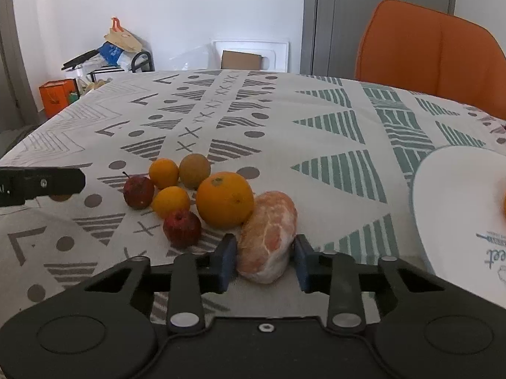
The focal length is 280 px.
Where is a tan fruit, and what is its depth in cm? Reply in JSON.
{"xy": [195, 168], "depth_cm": 20.8}
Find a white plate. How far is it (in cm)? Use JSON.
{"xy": [471, 244], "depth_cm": 15.8}
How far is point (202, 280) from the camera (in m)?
0.091
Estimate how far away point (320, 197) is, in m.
0.202
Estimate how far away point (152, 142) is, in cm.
25.6
